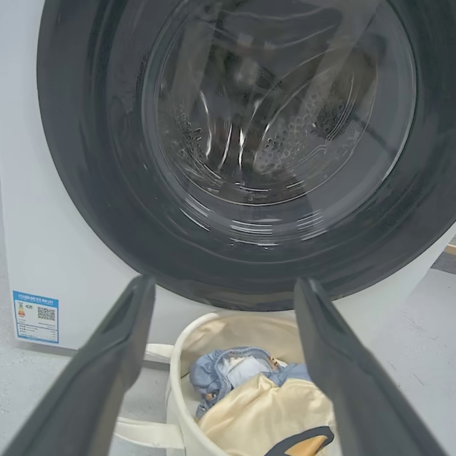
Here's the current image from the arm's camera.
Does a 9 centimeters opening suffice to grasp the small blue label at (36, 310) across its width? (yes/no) yes
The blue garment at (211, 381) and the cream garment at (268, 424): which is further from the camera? the blue garment
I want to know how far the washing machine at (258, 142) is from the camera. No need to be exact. 44 centimeters
